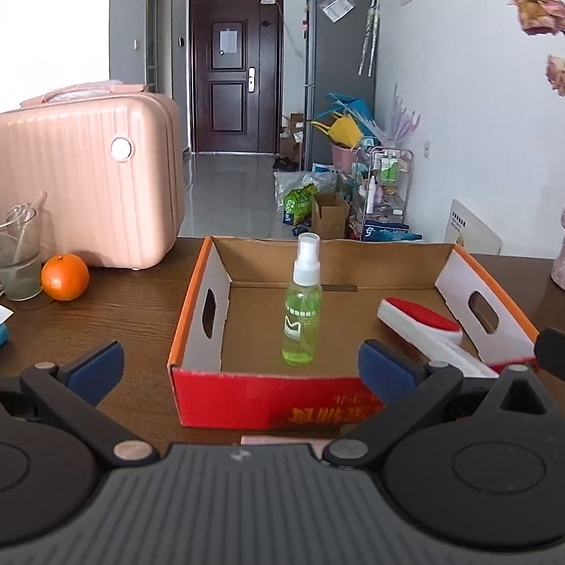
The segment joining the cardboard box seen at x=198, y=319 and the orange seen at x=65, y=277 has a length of 20 centimetres.
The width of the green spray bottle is 3 centimetres.
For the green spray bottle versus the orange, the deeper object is the orange.
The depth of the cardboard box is 32 centimetres.
